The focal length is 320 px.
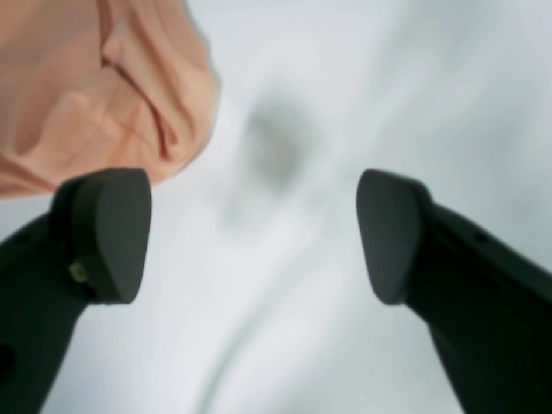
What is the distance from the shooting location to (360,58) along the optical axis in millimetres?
247

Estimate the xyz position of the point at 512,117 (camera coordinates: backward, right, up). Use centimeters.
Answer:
(-24.9, 17.4, 6.6)

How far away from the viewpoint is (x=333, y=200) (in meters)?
0.242

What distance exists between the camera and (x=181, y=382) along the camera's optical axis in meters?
0.228

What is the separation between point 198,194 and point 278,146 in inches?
2.75

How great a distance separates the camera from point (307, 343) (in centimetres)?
23.6

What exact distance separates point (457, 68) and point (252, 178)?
173mm

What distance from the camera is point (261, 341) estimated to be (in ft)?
0.769

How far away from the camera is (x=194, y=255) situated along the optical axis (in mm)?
235

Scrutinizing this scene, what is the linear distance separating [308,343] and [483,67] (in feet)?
0.792

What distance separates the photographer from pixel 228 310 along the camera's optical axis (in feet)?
0.766

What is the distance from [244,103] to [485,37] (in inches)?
7.34

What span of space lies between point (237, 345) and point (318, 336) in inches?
2.35

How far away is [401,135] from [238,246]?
0.147 meters

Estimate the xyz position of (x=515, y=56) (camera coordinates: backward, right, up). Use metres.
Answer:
(-0.250, 0.177, 0.111)

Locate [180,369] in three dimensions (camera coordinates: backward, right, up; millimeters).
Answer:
(-228, -70, -119)

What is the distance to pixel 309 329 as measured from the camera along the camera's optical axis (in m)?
0.236

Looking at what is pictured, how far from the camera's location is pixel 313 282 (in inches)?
9.39
